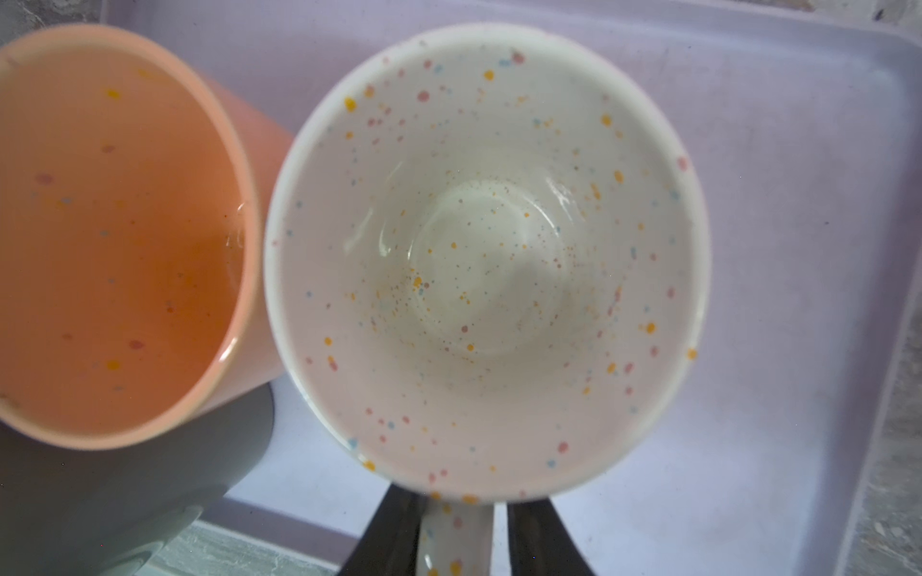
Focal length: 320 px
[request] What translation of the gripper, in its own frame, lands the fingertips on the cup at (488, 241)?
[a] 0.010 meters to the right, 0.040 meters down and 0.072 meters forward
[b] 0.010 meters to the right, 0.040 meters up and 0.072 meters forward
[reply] [b] 0.010 meters to the right, 0.040 meters up and 0.072 meters forward
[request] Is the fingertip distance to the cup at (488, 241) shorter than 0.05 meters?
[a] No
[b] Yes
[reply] [a] No
